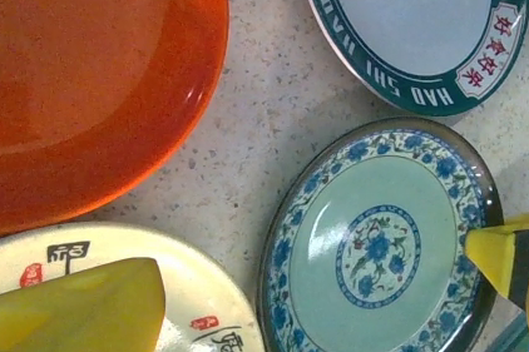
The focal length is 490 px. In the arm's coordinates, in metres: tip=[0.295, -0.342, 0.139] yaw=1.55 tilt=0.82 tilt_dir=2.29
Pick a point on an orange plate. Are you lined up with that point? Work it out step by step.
Orange plate: pixel (49, 21)
Where the gripper would land if it went straight down: (147, 205)
Gap right in the image ≈ -0.037 m
Gap up in the image ≈ 0.068 m
Image right, in the arm's axes = (cos(yaw), sin(yaw)) = (cos(1.55), sin(1.55)) = (0.021, 1.000)
Image up, in the arm's axes = (-sin(yaw), cos(yaw)) = (-1.000, 0.021)
Move = gap right × image right + gap up × image up = -0.037 × (0.021, 1.000) + 0.068 × (-1.000, 0.021) = (-0.069, -0.036) m
Goal = tip + move = (0.295, -0.342) + (-0.069, -0.036) = (0.226, -0.378) m
Distance to move = √((-0.069)² + (-0.036)²) = 0.078 m
Lined up (within 0.02 m)? 0.078 ≥ 0.02, so no
